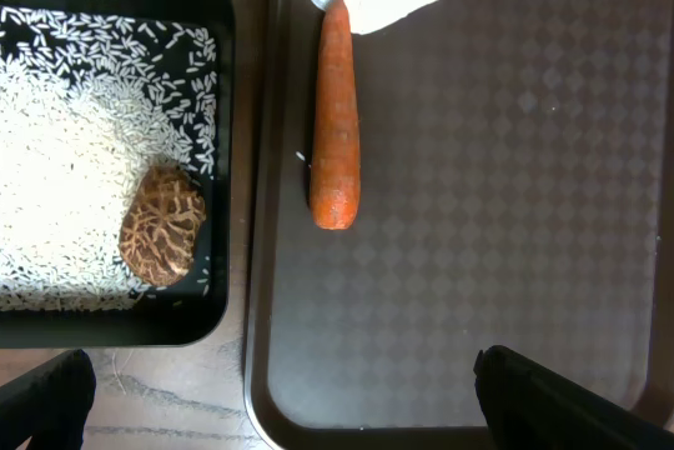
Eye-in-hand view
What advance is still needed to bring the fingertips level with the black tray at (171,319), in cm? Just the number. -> 11.5
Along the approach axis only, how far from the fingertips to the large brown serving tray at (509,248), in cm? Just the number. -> 16.5
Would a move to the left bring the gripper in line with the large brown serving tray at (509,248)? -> nope
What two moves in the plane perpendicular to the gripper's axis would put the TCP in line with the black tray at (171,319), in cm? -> 6.6 left; 7.9 down
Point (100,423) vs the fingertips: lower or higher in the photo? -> lower
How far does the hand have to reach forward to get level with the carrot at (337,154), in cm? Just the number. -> 14.7
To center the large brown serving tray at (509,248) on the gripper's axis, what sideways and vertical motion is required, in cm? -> 14.9 right; 6.0 down
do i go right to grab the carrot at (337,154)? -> yep
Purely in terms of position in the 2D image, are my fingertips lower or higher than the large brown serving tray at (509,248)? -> lower
